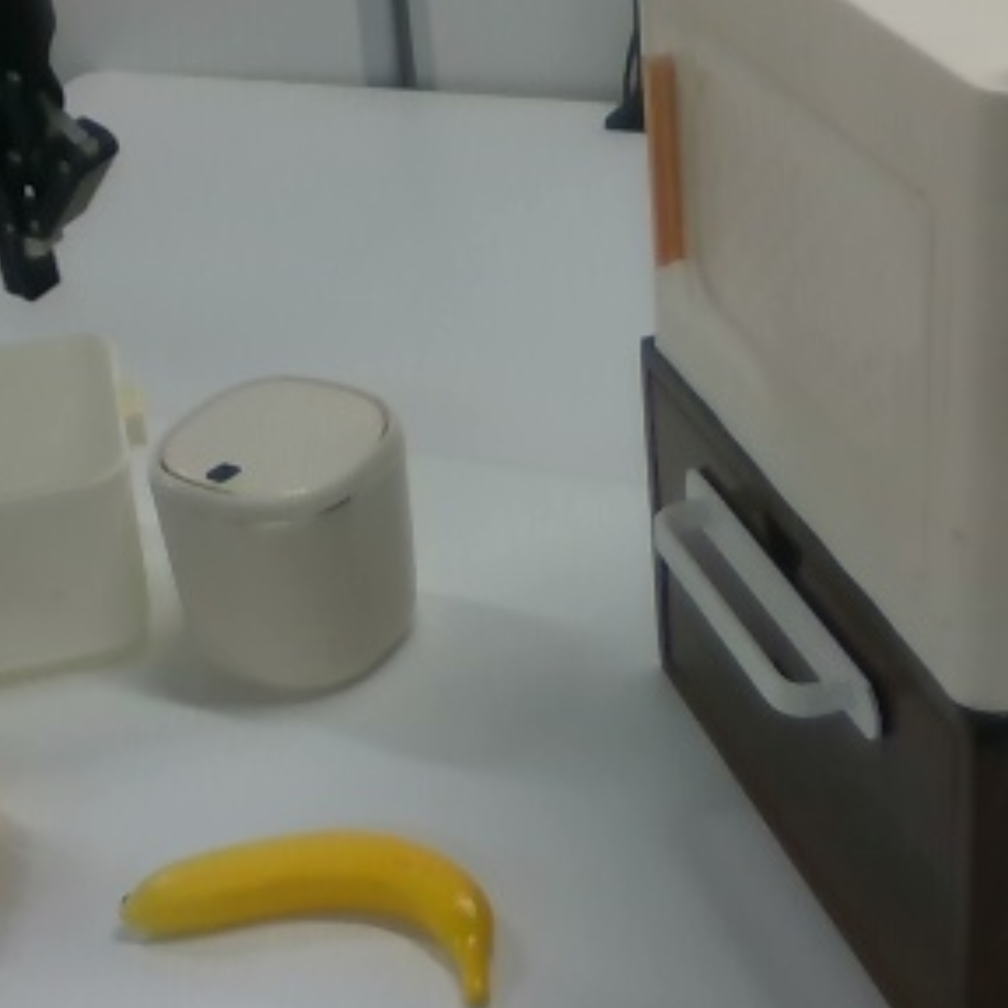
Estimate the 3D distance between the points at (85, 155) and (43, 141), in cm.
3.4
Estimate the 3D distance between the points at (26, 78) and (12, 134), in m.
0.031
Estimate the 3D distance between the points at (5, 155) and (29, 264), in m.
0.064
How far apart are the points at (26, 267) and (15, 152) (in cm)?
6.6
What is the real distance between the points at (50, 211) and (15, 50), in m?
0.076
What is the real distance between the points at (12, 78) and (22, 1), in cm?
3.4
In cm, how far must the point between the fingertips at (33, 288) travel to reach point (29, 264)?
2.4
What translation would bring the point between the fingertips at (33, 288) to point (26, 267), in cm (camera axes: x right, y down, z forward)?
0.0, -0.7, -2.3
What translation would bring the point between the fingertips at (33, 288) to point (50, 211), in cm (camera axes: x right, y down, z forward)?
1.7, -2.6, -6.5
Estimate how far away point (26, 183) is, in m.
0.943
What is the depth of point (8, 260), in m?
0.981
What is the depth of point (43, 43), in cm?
89.6
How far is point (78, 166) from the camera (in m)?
0.903
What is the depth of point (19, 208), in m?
0.945
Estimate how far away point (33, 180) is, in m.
0.946
